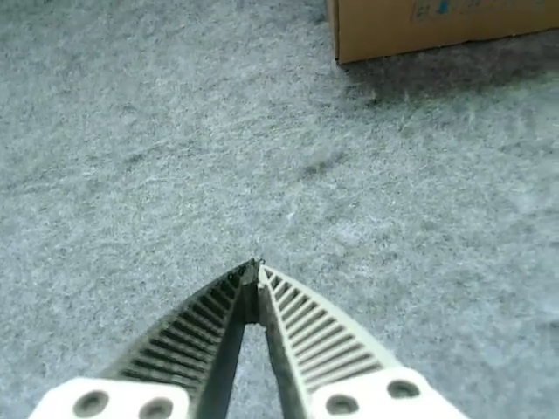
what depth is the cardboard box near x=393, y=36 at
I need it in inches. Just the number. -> 7.4
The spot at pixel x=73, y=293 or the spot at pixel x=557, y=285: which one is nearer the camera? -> spot at pixel x=557, y=285
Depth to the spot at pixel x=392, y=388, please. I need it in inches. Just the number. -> 3.0
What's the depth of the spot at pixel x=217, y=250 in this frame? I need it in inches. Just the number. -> 7.1
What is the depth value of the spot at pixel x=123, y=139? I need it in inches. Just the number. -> 8.3
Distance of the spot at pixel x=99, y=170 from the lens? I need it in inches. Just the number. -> 8.1
